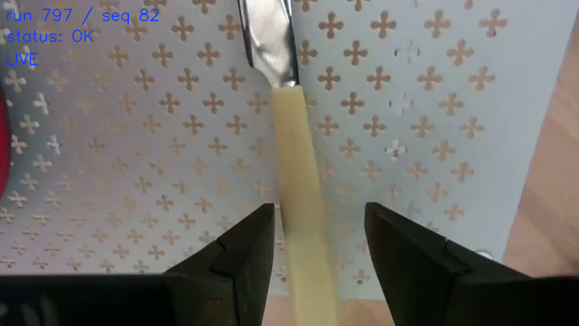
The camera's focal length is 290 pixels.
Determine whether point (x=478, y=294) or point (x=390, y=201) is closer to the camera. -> Point (x=478, y=294).
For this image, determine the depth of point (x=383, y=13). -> 0.089 meters.
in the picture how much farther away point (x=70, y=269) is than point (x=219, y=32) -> 0.040 meters.
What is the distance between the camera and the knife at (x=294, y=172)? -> 0.104 meters.
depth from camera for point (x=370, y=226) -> 0.099 meters.
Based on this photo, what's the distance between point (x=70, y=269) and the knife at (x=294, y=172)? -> 0.117 meters.
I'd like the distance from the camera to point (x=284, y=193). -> 0.108 meters.
